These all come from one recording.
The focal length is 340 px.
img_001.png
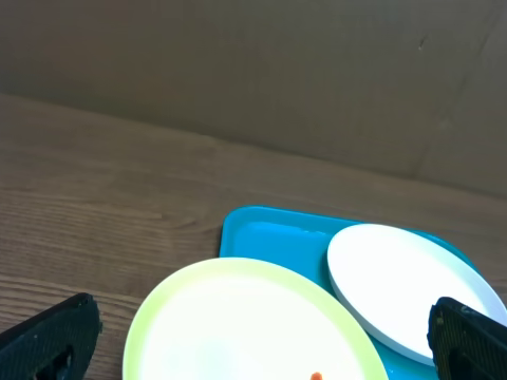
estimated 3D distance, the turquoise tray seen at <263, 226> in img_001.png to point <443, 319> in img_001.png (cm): 32.2
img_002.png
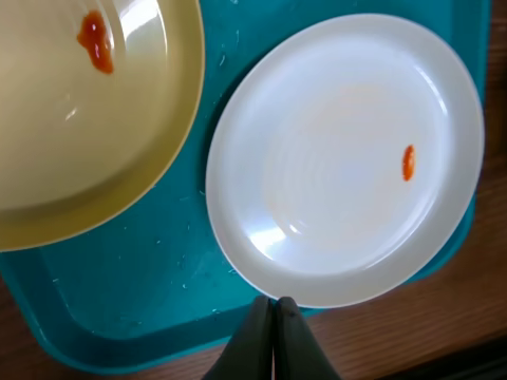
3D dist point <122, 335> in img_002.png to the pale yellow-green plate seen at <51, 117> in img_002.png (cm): 14.7
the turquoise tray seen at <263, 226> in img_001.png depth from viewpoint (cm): 40.7
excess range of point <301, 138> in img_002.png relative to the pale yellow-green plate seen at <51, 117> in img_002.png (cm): 4.1
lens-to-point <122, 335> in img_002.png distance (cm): 23.3
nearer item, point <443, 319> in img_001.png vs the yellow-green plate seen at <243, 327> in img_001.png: point <443, 319> in img_001.png
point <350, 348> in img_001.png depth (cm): 26.8
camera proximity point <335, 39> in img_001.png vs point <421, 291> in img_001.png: point <421, 291> in img_001.png
